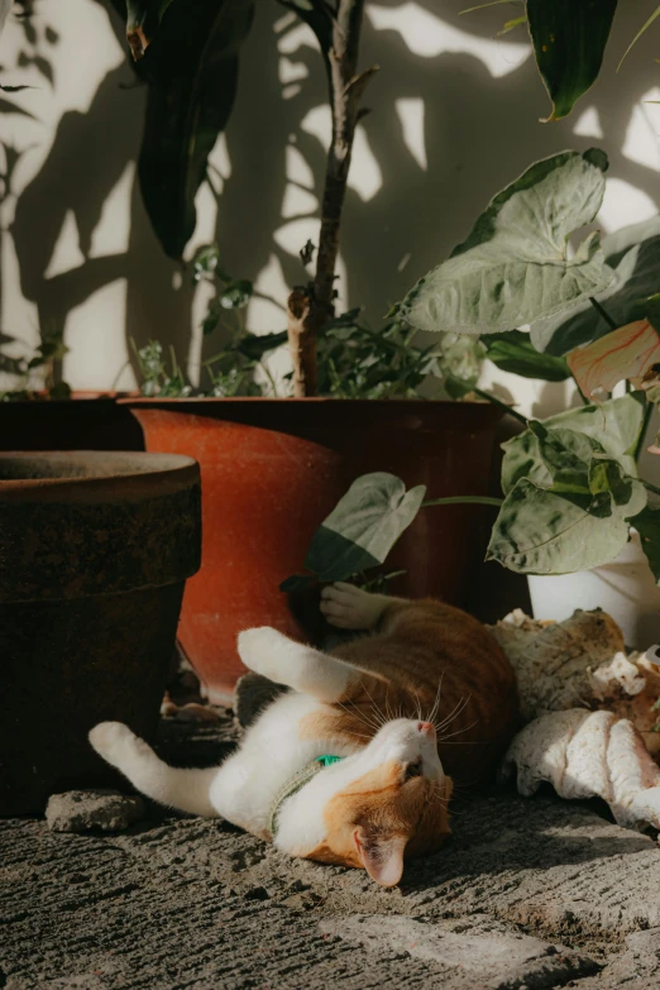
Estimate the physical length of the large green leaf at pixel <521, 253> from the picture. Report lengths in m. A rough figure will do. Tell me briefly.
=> 0.2 meters end to end.
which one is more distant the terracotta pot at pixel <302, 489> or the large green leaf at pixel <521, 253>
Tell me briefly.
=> The terracotta pot, by depth.
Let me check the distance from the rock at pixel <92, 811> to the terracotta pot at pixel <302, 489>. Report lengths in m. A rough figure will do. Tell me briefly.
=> It's about 0.4 meters.
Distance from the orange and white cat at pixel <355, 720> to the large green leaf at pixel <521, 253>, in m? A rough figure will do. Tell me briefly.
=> Straight line: 0.4 meters.
